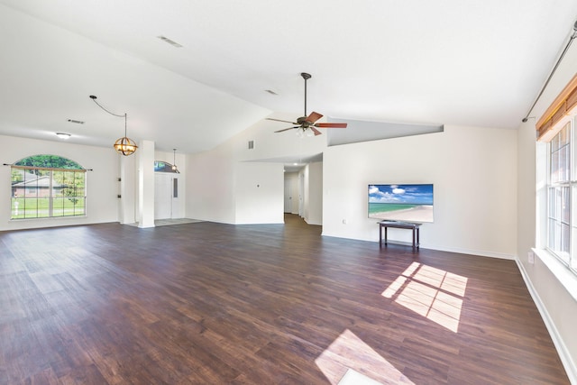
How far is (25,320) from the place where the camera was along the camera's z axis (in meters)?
2.45

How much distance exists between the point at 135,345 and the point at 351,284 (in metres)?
2.52

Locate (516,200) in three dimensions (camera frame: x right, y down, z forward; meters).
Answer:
(4.23, 0.15, 4.67)

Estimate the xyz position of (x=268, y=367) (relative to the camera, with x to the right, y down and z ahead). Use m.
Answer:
(-0.15, 1.26, 1.82)

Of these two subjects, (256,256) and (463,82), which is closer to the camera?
(463,82)

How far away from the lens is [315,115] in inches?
166

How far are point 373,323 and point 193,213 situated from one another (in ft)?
33.2

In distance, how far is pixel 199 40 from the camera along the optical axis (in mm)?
3434

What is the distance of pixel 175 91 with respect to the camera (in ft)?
20.0

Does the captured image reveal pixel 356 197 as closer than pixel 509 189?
No

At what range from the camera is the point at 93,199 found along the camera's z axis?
9445 mm

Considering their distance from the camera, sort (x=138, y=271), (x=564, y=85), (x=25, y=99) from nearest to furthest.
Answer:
(x=564, y=85)
(x=138, y=271)
(x=25, y=99)

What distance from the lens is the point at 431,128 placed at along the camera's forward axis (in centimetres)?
556

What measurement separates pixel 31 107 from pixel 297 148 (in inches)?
262

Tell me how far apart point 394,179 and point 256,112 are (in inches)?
186

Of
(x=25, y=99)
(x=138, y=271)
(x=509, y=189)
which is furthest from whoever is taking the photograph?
(x=25, y=99)

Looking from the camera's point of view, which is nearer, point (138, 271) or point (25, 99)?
point (138, 271)

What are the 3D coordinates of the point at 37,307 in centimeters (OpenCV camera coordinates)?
(-271, 124, 271)

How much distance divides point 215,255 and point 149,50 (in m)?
3.80

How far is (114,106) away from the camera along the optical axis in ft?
20.8

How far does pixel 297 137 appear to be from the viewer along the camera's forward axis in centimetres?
772

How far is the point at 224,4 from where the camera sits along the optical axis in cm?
254

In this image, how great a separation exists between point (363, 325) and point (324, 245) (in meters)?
3.47
